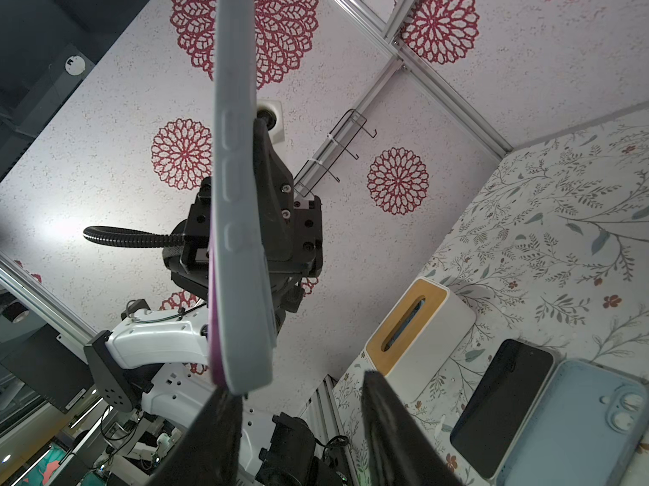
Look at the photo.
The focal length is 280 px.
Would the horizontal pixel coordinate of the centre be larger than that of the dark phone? No.
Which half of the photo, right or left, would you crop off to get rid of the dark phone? Right.
